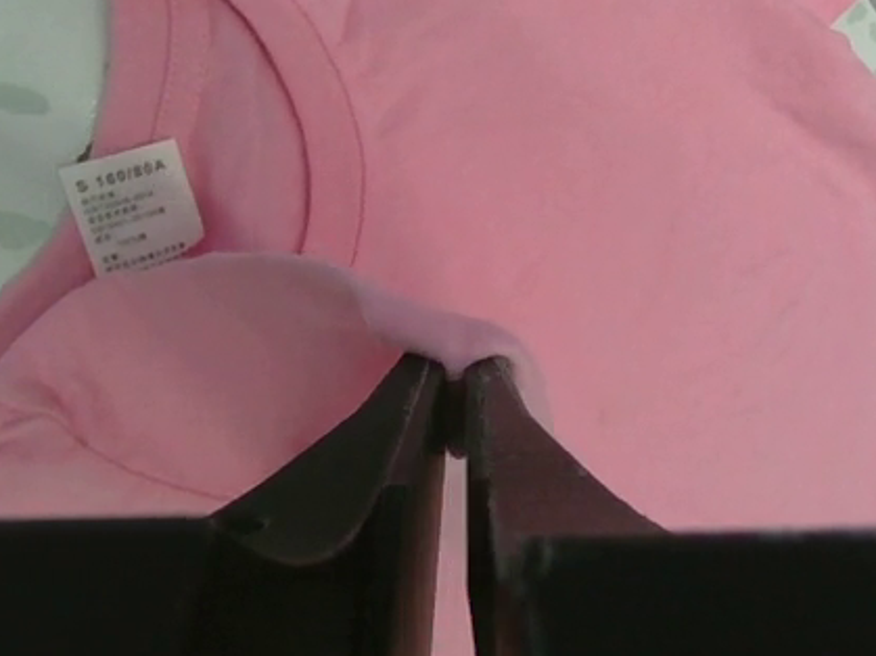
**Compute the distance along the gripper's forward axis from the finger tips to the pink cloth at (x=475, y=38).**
Looks like 14.9 centimetres.

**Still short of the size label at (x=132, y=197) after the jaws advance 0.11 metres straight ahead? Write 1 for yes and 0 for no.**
0

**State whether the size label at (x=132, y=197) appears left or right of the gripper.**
Should be left.

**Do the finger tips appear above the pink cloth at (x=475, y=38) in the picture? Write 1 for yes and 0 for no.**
0.

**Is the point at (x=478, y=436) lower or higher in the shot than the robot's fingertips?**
In the shot, the point at (x=478, y=436) appears lower than the robot's fingertips.

